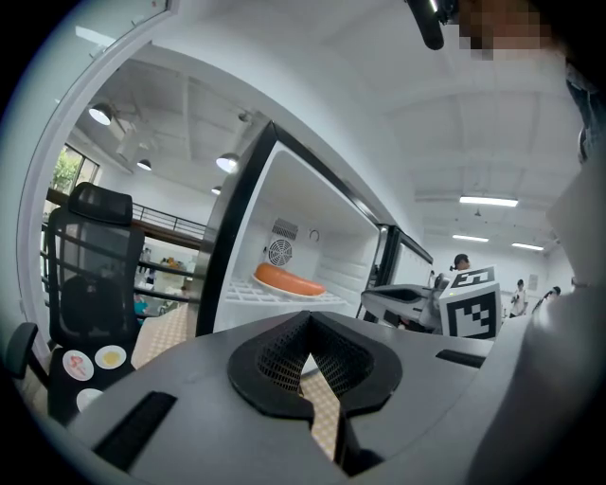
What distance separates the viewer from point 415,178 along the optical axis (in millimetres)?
2795

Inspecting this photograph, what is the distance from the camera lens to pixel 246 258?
1.220 ft

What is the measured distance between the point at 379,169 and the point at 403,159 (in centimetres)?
122.2

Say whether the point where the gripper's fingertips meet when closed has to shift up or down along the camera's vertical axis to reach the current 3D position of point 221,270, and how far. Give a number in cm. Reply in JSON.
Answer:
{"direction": "up", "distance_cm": 2.1}

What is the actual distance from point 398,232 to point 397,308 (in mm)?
284

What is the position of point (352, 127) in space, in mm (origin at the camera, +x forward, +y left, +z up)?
(1485, -592, 1462)

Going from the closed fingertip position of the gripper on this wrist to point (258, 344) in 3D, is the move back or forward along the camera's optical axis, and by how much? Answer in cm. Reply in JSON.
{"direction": "back", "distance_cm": 4.7}

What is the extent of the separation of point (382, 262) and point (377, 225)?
10.9 centimetres

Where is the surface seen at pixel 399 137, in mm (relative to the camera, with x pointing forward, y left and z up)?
(1954, -1663, 1872)

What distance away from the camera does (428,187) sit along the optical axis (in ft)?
9.394

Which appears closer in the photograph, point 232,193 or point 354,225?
point 232,193

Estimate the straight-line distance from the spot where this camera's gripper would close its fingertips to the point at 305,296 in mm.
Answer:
214

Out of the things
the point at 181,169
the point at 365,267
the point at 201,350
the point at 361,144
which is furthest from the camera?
the point at 181,169

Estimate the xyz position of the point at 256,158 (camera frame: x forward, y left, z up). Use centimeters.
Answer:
(15.6, 6.1, 10.3)

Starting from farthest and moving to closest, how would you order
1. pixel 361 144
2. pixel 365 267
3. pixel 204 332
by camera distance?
pixel 361 144, pixel 365 267, pixel 204 332

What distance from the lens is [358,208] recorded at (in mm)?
314

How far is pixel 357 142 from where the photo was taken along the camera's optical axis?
157.3 cm

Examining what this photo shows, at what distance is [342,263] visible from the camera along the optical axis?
46.6 cm

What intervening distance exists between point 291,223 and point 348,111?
198.0 cm

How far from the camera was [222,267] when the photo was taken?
0.150 metres

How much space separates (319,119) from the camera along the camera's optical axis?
115.7 cm

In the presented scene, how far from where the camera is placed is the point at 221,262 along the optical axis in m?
0.149

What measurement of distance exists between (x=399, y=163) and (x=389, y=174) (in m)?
0.544

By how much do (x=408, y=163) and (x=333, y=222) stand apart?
332.8cm

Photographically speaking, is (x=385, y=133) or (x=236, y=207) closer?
(x=236, y=207)

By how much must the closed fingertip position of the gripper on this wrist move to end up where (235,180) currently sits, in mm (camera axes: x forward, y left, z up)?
(52, 97, 132)

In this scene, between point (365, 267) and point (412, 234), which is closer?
point (365, 267)
